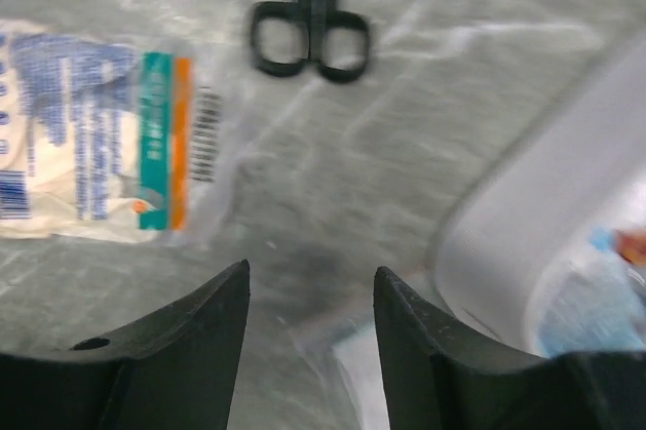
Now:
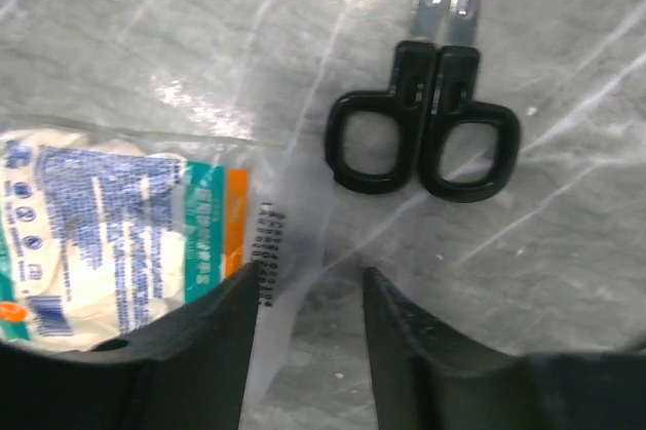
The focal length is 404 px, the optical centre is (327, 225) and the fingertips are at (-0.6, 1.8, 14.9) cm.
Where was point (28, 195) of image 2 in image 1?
[2, 71]
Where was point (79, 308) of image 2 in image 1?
[41, 183]
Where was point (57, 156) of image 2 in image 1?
[30, 39]
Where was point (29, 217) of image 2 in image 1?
[1, 91]
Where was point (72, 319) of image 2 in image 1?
[32, 196]
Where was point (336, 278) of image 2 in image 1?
[259, 151]
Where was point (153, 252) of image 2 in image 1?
[111, 131]
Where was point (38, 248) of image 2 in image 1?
[6, 124]
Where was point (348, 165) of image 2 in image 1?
[262, 58]
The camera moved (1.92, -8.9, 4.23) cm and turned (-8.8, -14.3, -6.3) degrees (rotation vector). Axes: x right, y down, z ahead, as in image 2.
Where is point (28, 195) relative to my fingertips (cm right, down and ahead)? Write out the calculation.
Same point in image 1: (2, 71)
Lens distortion: small
With the camera's turn undone = (2, 71) rotated by (8.8, 14.3, 6.3) degrees = (146, -4)
Parallax in y = -4 - 195 = -199 px
Pixels from centre = -4 - 225 = -229 px
Depth = (focal length · move down - pixels from centre · move ahead) / parallax = (404 · (-8.9) - (-229) · 4.23) / (-199) = (-3595.6 - (-968.67)) / (-199) = -2626.93 / (-199) = 13.2 cm
Right of the camera = (x - centre x) · depth / focal length = (28 - 327) · 13.2 / 404 = -9.8 cm
Down from the camera = (y - centre y) · depth / focal length = (195 - 225) · 13.2 / 404 = -1.0 cm
Offset = (right, down, depth) - fingertips = (-9.8, -1.0, 13.2) - (-0.6, 1.8, 14.9) = (-9.2, -2.8, -1.7) cm
Between the fingers? no
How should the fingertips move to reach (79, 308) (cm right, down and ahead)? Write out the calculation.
Same point in image 1: (41, 183)
Lens distortion: small
With the camera's turn undone = (41, 183) rotated by (8.8, 14.3, 6.3) degrees = (174, 105)
Parallax in y = 105 - 308 = -203 px
Pixels from centre = 105 - 225 = -120 px
Depth = (focal length · move down - pixels from centre · move ahead) / parallax = (404 · (-8.9) - (-120) · 4.23) / (-203) = (-3595.6 - (-507.6)) / (-203) = -3088 / (-203) = 15.2 cm
Right of the camera ≈ -9.5 cm
Down from the camera ≈ 3.2 cm
Offset = (right, down, depth) - fingertips = (-9.5, 3.2, 15.2) - (-0.6, 1.8, 14.9) = (-8.9, 1.4, 0.3) cm
Between the fingers? no
